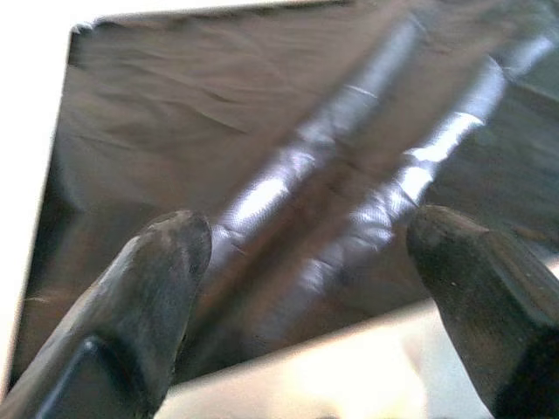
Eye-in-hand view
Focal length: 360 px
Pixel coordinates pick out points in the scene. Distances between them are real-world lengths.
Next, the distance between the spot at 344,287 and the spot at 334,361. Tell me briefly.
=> 0.03 m
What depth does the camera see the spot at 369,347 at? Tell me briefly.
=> Somewhere near 0.14 m.
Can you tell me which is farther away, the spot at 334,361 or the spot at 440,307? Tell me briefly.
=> That would be the spot at 334,361.
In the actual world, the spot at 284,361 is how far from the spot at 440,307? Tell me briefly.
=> Roughly 0.07 m.
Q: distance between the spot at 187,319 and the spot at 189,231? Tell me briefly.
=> Looks like 0.02 m.
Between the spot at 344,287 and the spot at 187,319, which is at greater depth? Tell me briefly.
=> The spot at 344,287 is more distant.
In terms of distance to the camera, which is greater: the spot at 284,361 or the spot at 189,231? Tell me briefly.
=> The more distant is the spot at 284,361.
